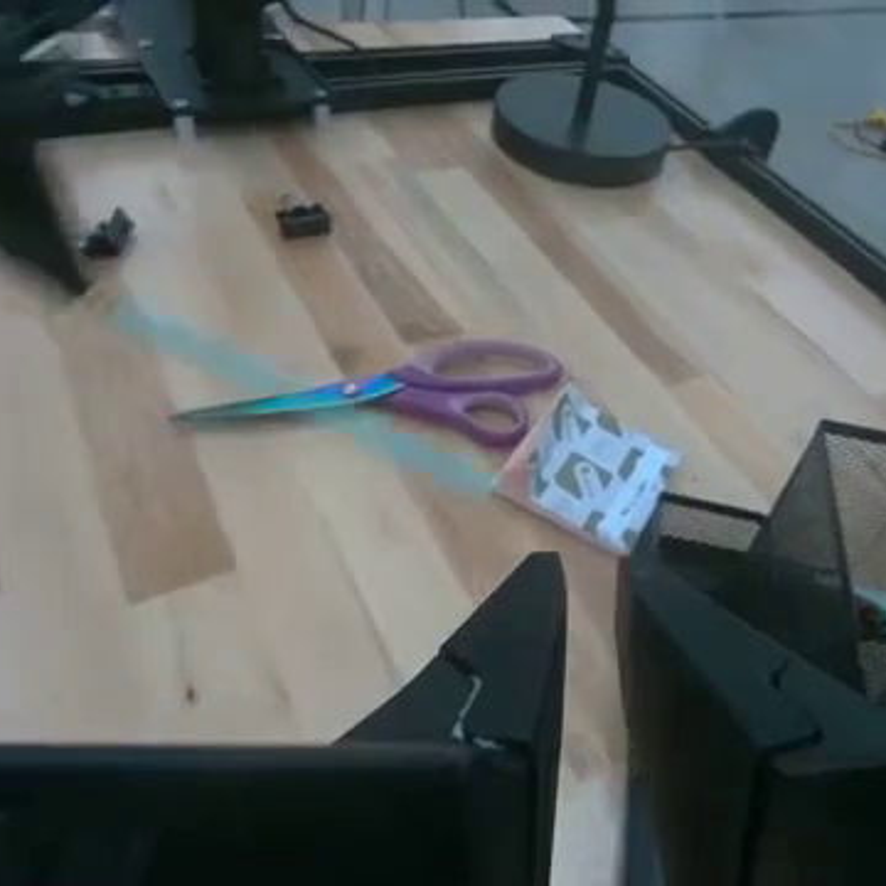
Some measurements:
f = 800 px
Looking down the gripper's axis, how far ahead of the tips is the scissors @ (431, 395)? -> 32.3 cm
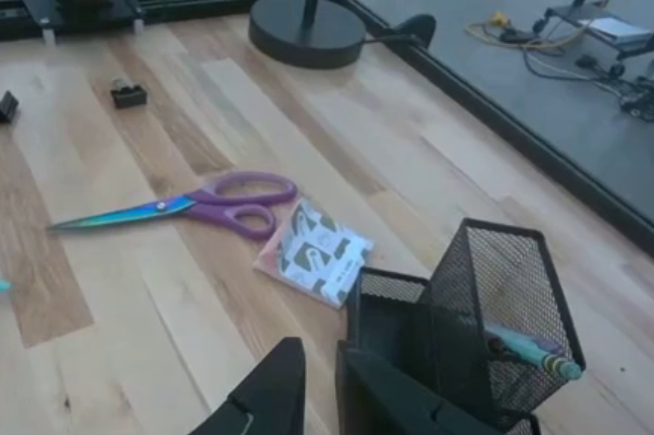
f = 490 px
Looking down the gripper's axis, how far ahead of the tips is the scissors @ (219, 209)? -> 31.6 cm
